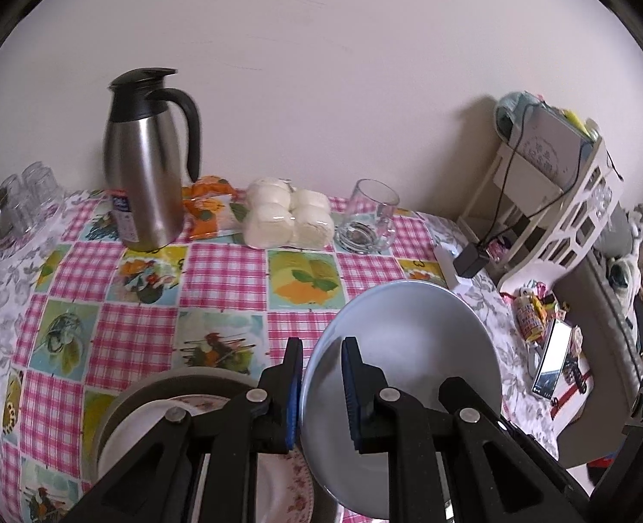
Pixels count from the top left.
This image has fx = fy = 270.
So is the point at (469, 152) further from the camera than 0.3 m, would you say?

yep

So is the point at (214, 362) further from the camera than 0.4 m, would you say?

nope

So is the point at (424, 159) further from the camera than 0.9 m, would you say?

nope

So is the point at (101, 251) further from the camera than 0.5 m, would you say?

nope

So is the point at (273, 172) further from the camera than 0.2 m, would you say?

yep

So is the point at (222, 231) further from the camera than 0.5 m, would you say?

nope

